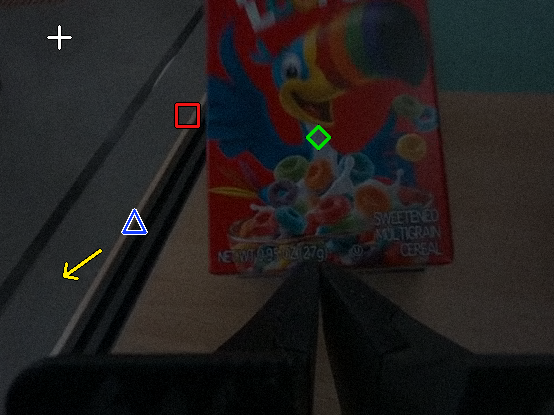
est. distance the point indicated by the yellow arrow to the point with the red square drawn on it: 0.82 metres
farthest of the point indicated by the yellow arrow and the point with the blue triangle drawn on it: The point indicated by the yellow arrow
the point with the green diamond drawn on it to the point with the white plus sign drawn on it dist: 2.80 metres
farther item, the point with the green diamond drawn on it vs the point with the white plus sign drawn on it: The point with the white plus sign drawn on it
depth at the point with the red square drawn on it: 1.68 metres
